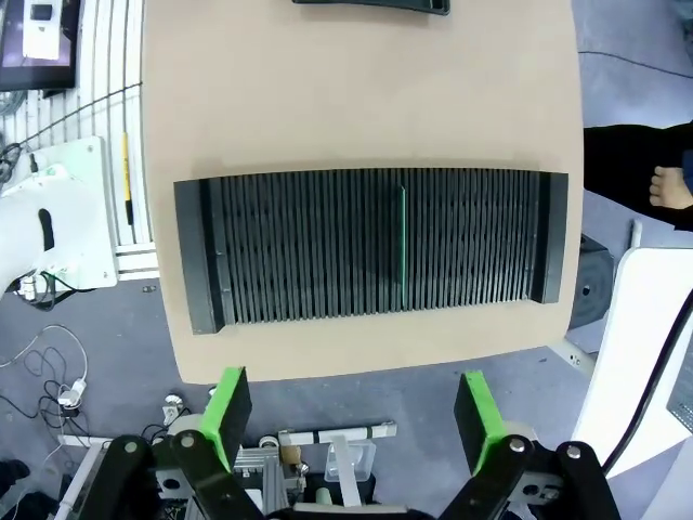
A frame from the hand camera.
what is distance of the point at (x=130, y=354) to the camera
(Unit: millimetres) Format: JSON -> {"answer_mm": 1393}
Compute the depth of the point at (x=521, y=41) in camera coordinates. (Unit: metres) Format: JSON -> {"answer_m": 0.429}
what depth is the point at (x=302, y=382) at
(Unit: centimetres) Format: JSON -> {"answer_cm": 149.9}
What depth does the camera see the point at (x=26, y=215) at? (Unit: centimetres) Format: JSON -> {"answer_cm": 36.7}
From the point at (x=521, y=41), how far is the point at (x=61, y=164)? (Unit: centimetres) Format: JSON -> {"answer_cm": 72.2}
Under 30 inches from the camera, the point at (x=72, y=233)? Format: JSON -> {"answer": true}
